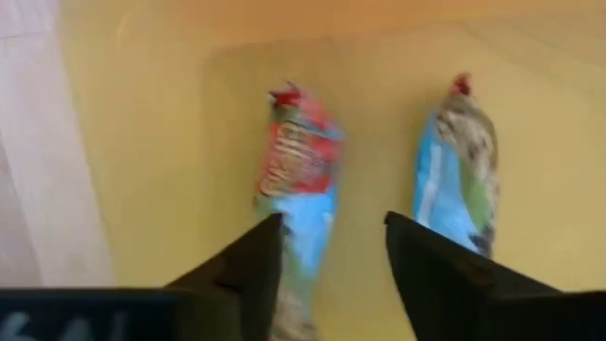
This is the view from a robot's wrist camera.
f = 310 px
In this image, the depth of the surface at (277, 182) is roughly 12.6 centimeters.
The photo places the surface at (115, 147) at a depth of 15.4 centimeters.
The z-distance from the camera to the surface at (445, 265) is 6.6 centimeters.
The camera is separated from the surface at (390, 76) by 14.5 centimeters.
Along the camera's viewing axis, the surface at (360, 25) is 14.1 centimeters out.
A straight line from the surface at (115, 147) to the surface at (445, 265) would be 15.5 centimeters long.
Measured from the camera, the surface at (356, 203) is 15.7 centimeters away.
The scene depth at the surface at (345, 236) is 16.0 centimeters.
